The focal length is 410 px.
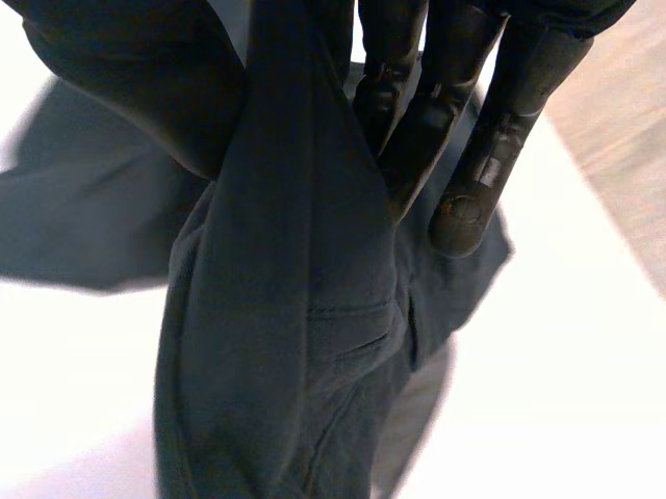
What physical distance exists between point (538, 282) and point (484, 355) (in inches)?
5.81

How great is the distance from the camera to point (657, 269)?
1.915ft

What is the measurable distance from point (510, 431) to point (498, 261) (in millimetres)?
169

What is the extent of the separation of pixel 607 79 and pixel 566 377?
1.561 ft

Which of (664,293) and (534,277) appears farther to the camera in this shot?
(664,293)

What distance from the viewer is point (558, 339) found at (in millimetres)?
420

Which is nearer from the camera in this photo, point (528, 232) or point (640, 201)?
point (528, 232)

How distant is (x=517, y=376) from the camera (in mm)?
362

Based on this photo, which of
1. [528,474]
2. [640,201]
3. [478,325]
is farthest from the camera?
[640,201]

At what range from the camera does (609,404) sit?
1.355ft

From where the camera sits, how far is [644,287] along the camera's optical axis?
1.956ft

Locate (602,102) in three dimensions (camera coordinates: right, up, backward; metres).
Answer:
(0.417, 0.220, -0.620)

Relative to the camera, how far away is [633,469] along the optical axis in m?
0.384

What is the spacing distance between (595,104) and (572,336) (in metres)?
0.399

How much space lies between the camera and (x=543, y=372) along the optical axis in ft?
1.257

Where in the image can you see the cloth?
(281, 312)

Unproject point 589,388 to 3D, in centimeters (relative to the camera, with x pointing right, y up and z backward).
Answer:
(26.2, -14.3, -40.8)

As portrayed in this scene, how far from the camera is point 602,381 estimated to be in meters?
0.426
